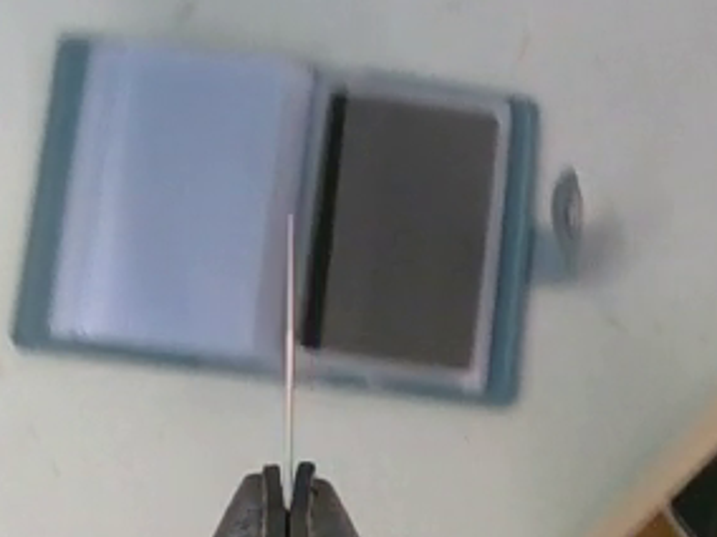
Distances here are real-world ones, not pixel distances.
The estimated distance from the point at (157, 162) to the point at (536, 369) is 13.6 cm.
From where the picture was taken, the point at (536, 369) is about 35.1 cm away.
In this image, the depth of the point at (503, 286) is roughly 35.1 cm.
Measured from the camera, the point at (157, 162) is 34.1 cm away.
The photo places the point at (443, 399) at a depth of 34.5 cm.
